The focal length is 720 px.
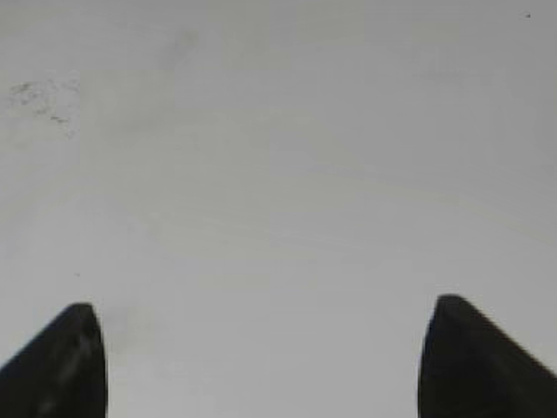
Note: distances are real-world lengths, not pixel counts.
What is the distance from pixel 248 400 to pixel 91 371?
0.252m

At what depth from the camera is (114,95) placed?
1.560 ft

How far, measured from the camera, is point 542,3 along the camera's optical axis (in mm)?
520

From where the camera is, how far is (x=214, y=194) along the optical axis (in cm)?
42.4

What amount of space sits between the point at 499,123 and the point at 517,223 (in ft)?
0.249

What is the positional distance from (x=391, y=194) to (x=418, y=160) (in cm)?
3.1

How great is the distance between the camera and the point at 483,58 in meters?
0.488

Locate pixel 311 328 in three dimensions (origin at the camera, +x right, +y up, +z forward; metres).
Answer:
(0.017, -0.061, 0.371)

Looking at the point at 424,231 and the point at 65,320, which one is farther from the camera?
the point at 424,231

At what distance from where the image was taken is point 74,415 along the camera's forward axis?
0.326 ft

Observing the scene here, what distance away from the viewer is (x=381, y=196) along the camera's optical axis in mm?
421

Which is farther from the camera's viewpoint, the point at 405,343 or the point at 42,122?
the point at 42,122

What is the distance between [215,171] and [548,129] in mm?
205

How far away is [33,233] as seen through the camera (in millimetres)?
410

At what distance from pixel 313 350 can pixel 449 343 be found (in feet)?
0.856

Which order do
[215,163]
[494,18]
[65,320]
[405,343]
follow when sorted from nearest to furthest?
[65,320] → [405,343] → [215,163] → [494,18]

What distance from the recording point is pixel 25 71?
492mm

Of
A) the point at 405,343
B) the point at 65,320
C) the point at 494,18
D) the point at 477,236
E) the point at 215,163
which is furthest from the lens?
the point at 494,18

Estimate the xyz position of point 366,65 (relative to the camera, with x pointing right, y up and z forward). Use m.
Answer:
(0.059, 0.096, 0.487)

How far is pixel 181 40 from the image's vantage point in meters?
0.507

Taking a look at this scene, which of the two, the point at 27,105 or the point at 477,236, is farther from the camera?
the point at 27,105

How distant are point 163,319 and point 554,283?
0.205 meters

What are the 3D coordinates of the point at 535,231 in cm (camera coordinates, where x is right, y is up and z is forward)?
(14.2, -1.3, 40.4)
